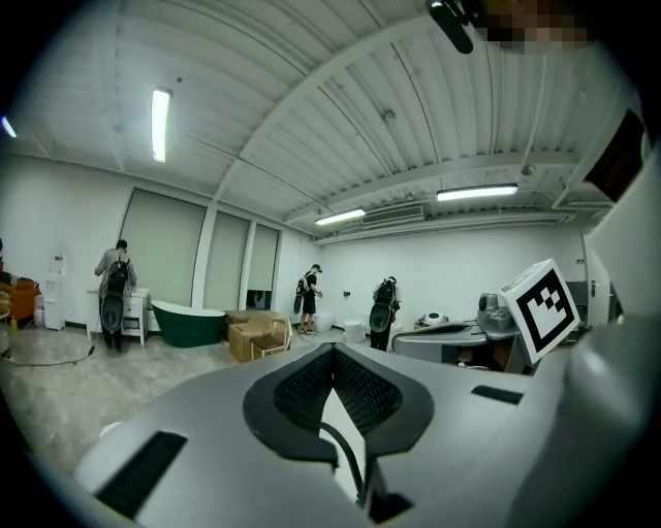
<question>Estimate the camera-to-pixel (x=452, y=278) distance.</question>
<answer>2.80 m.</answer>
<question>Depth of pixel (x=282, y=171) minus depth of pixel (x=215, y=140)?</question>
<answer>0.78 m.</answer>
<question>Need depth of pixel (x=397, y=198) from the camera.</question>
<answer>2.73 m.</answer>
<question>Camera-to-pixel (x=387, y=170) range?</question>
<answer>2.00 m.</answer>
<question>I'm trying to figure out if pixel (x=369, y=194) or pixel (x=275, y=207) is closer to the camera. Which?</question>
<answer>Pixel (x=369, y=194).</answer>
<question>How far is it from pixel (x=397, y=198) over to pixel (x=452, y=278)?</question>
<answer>2.03 m.</answer>
